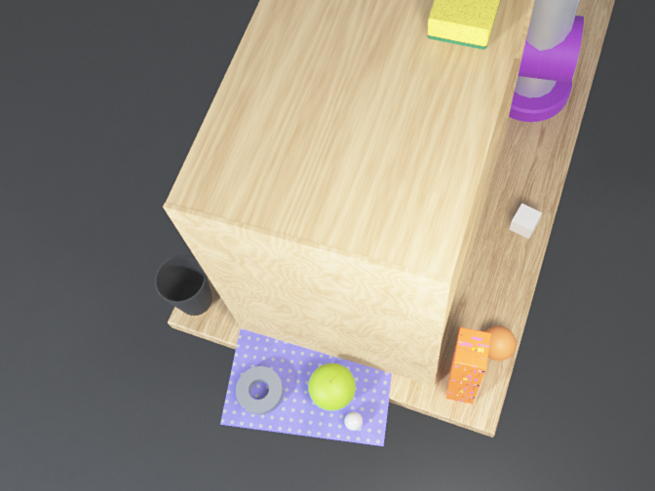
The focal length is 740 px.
Query: The surface at (8,14) and the block seen at (525,220): which is further from the camera?
Result: The surface at (8,14).
Query: Of the ball seen at (501,343) and the box seen at (468,364), which sits deeper in the scene?
Result: The ball.
Query: Is it more than 5.6 ft from the camera to the surface at (19,70)?
Result: Yep.
Query: distance from camera to the surface at (234,169)? A rough figure will do.
Result: About 3 ft.
Query: How far does the box seen at (468,364) sit from the block seen at (525,220)? A rough figure will do.
Result: About 1 ft.
Query: Does the surface at (248,366) sit beyond the 5.4 ft mark from the camera?
Result: Nope.
Query: Measure the surface at (559,166) to the surface at (234,169), straight line. A rough figure will do.
Result: About 2 ft.
